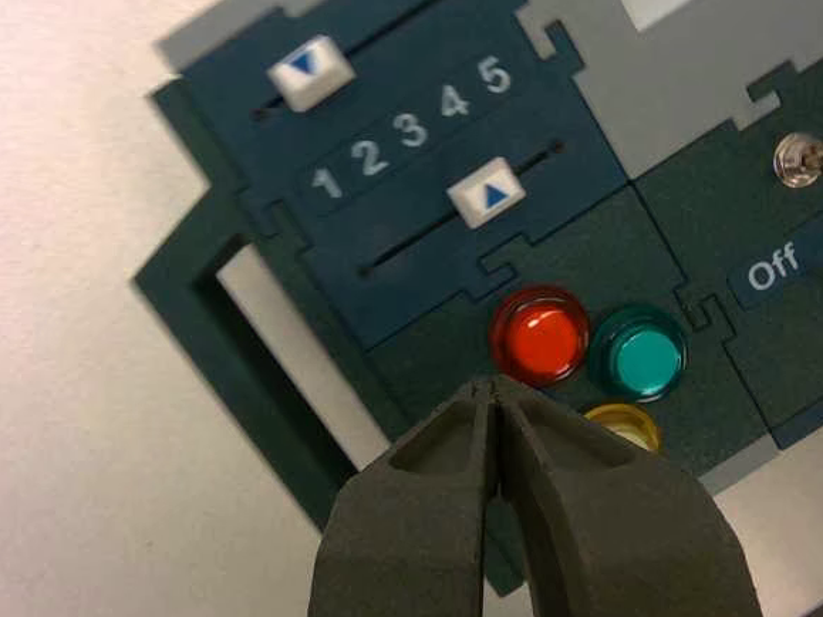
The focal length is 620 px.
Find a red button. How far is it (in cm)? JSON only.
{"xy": [540, 339], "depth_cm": 19.0}
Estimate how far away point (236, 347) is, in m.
0.193
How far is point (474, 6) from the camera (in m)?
0.180
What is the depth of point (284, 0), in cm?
17.6
